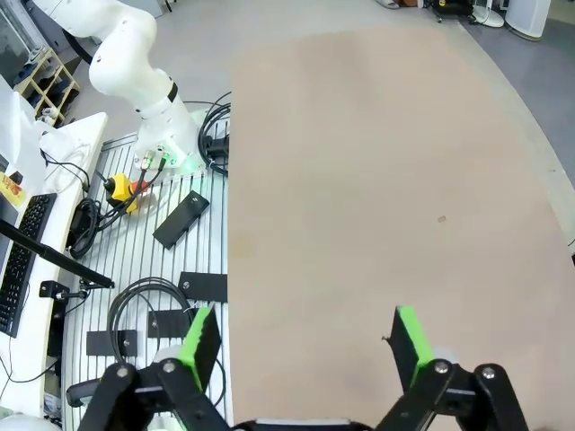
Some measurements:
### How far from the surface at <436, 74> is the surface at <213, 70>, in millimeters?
2006

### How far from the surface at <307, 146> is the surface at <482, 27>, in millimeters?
2758

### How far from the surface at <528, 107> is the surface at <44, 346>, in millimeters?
2671

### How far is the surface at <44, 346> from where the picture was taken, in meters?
0.578

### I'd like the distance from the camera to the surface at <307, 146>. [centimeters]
58.9

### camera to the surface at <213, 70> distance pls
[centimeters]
221.7

